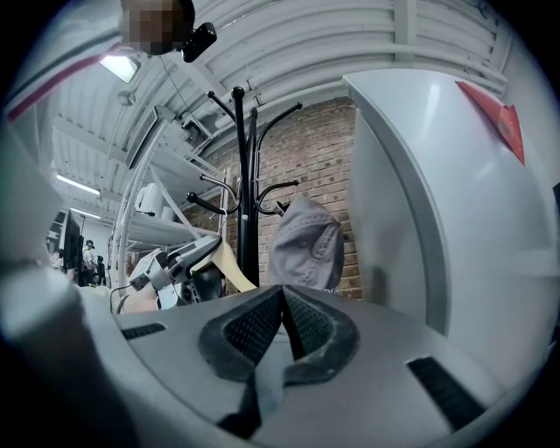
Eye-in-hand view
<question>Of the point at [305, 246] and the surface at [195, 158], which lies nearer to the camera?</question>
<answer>The point at [305, 246].</answer>
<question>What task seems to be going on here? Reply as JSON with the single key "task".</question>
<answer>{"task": "handling a hat at a coat rack"}</answer>
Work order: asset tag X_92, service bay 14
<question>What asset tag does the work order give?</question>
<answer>X_92</answer>
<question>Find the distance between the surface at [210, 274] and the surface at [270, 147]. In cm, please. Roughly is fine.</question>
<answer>113 centimeters.</answer>
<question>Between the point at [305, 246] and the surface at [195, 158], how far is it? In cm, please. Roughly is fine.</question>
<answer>99 centimeters.</answer>
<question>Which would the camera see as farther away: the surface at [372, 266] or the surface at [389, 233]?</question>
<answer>The surface at [372, 266].</answer>
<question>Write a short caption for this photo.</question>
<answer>Gripper's view of a workshop coat rack</answer>
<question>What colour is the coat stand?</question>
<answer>The coat stand is black.</answer>
